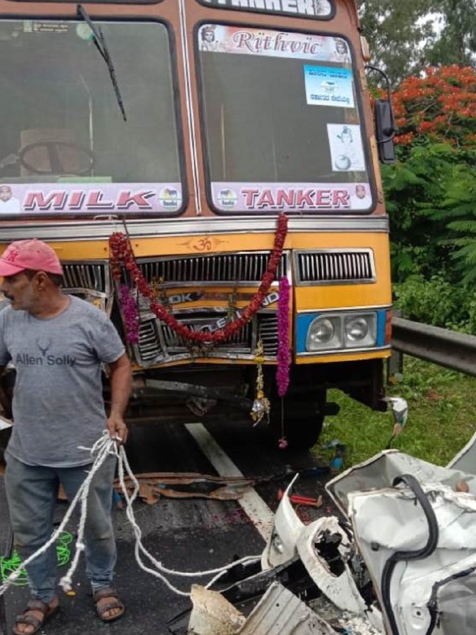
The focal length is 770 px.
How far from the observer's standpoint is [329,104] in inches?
205

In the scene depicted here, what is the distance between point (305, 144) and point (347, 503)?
339cm

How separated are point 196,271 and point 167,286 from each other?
191 millimetres

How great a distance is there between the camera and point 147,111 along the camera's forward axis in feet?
16.0

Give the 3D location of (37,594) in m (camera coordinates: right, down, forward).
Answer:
(-0.97, 1.34, 3.66)

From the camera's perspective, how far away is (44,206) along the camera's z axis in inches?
179

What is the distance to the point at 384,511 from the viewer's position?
1930 mm

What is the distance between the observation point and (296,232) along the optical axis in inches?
185

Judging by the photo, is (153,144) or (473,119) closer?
(153,144)

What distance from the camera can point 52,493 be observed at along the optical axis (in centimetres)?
371

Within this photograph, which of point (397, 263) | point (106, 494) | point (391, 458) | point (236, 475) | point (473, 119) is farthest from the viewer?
point (473, 119)

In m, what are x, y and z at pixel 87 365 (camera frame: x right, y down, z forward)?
(-0.69, 0.22, 3.55)

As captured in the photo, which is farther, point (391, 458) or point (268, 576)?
point (268, 576)

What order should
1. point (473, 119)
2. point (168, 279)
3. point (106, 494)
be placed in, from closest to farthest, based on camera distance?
point (106, 494) → point (168, 279) → point (473, 119)

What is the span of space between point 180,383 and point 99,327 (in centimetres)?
130

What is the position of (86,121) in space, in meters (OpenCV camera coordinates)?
(-0.93, -1.20, 4.80)

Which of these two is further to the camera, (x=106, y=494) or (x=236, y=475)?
(x=236, y=475)

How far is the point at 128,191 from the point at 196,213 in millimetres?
424

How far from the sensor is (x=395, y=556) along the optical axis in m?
1.86

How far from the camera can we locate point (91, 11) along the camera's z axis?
485 centimetres

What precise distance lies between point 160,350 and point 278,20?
7.58 feet

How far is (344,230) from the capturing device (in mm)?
4864

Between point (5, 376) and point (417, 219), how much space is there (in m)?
6.62
